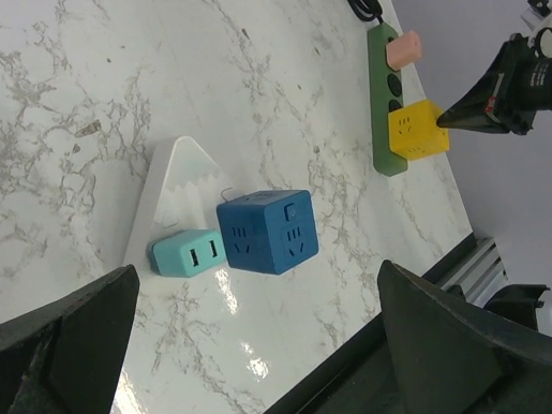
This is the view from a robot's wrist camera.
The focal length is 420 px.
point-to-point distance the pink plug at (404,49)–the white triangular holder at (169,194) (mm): 457
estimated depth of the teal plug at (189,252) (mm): 292
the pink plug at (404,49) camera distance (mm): 628
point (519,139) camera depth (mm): 765
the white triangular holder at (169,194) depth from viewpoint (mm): 333
